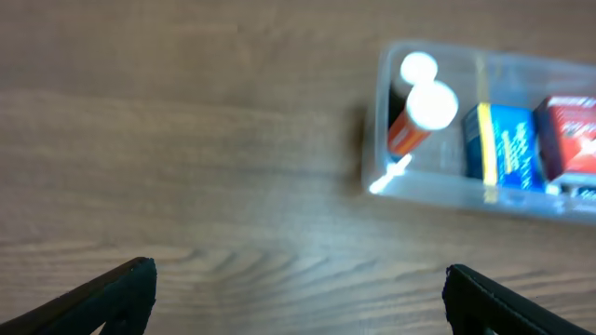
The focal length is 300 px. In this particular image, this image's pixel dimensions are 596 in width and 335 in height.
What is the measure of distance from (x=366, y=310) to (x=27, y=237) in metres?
0.340

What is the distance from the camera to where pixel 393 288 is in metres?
0.299

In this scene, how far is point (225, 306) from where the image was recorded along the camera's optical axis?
28.6 centimetres

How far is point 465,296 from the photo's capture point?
8.4 centimetres

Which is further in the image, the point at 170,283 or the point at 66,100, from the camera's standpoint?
the point at 66,100

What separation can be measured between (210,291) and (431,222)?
237 mm

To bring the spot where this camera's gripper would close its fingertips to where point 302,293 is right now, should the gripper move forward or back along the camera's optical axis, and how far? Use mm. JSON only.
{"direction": "forward", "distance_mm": 198}

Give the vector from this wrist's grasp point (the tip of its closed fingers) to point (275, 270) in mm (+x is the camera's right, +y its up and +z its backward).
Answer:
(-24, -67, -203)

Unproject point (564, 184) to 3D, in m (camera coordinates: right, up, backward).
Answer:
(0.261, -0.016, -0.294)

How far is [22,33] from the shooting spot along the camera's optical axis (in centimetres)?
36.8

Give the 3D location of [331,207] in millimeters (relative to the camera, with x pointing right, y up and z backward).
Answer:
(33, -42, -321)

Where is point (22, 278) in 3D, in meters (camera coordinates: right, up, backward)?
(-0.262, -0.104, -0.283)

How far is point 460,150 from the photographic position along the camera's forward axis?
0.352 meters

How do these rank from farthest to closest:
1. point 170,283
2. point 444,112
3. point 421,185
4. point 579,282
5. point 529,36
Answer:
point 529,36
point 579,282
point 170,283
point 421,185
point 444,112

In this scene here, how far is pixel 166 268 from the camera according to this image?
0.293m

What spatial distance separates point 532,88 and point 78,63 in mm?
505

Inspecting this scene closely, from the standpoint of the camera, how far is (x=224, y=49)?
377 mm

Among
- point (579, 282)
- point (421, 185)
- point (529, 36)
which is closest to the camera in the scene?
point (421, 185)

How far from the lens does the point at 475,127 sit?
1.098 feet

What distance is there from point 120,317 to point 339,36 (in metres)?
0.391

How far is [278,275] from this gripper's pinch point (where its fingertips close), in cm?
21.5

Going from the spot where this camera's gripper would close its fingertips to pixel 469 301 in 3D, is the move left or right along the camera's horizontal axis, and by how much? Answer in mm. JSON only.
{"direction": "right", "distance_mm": 47}

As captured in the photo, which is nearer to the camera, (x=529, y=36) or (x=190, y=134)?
(x=190, y=134)

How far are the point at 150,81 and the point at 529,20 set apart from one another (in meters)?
0.517

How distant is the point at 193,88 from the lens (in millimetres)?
357

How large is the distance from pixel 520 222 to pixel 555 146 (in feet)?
0.292

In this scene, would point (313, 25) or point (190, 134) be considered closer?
point (190, 134)
